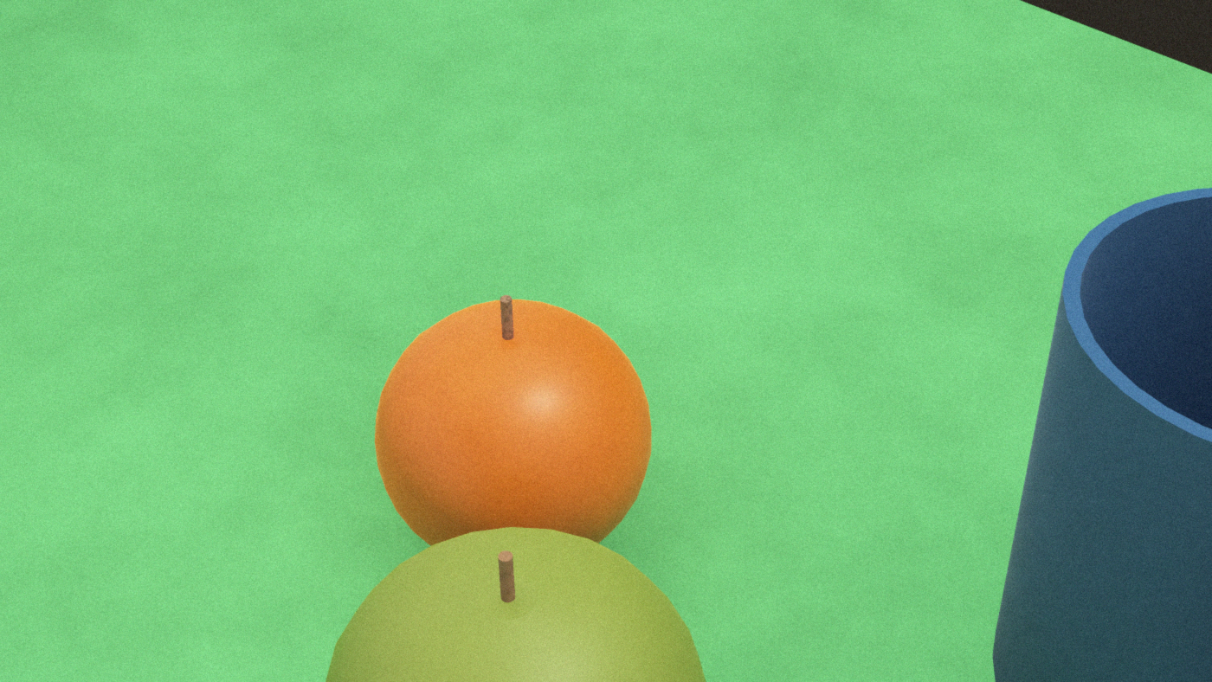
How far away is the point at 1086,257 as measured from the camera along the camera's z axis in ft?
1.07

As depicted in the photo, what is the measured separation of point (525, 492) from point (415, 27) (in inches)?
10.59

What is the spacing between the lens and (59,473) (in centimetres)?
42.6

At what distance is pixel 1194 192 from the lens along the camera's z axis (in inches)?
13.44

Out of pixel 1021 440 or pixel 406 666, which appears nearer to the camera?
pixel 406 666

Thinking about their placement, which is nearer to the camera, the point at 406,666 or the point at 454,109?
the point at 406,666

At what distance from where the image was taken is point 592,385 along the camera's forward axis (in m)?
0.37

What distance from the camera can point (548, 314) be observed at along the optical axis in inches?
15.12

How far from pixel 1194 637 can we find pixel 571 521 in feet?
0.41

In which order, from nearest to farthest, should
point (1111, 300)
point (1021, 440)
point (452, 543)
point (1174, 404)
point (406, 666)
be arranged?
point (406, 666) < point (452, 543) < point (1111, 300) < point (1174, 404) < point (1021, 440)

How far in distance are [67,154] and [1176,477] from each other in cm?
36.0

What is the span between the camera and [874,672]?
1.235 ft

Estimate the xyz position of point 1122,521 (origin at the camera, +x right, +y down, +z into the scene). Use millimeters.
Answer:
(90, 31, 309)

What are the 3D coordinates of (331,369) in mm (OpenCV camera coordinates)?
(-71, 7, 455)

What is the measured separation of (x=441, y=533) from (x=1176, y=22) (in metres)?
0.74

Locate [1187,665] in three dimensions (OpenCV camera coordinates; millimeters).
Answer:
(104, 58, 317)

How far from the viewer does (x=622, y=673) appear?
11.82 inches

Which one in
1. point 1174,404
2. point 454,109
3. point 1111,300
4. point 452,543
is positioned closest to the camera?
point 452,543

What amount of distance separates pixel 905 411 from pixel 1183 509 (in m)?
0.14

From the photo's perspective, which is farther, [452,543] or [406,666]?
[452,543]

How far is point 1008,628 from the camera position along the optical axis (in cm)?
36.2

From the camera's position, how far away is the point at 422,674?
298 mm
